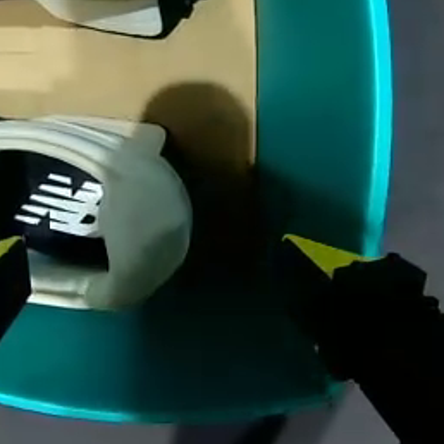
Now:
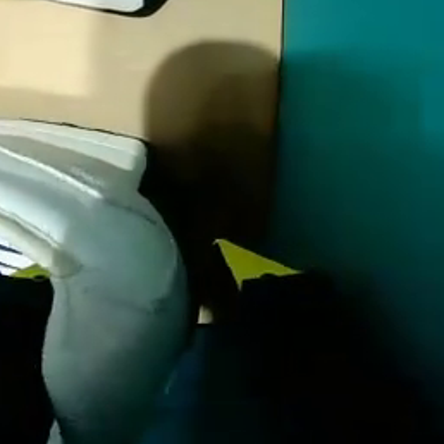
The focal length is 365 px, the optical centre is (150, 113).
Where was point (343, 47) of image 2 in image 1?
[295, 55]
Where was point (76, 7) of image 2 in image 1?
[110, 33]
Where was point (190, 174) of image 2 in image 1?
[197, 151]
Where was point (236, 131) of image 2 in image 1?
[228, 119]
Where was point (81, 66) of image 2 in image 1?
[115, 77]
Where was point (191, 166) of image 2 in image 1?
[198, 145]
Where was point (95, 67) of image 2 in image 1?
[125, 78]
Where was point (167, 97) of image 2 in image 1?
[178, 97]
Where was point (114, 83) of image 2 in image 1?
[139, 88]
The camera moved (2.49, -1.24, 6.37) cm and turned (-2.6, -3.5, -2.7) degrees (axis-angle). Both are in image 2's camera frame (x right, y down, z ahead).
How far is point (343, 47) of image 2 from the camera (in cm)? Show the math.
Same point in image 1: (295, 55)
Lens distortion: too large to triangulate
Depth by eye ≈ 9.6 cm
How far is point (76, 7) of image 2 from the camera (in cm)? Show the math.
Same point in image 1: (110, 33)
Lens distortion: too large to triangulate
Depth by eye ≈ 16.4 cm
